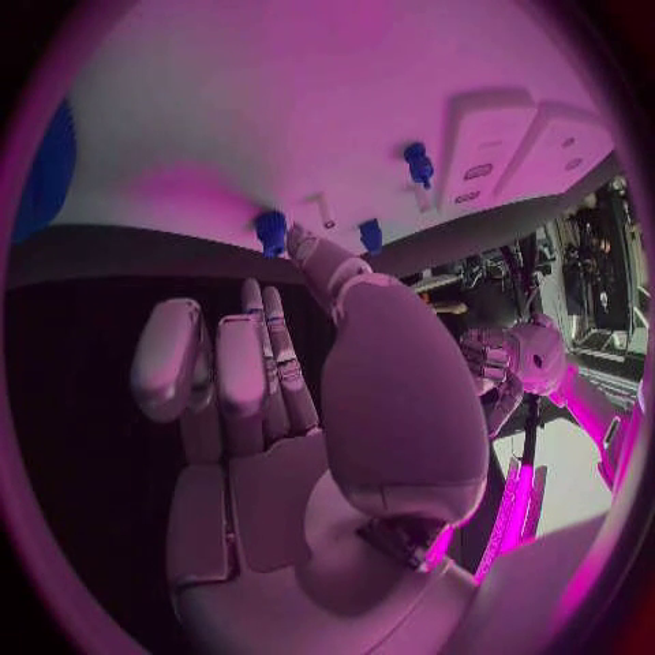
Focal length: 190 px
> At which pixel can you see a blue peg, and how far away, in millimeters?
<272, 228>, 112 millimeters
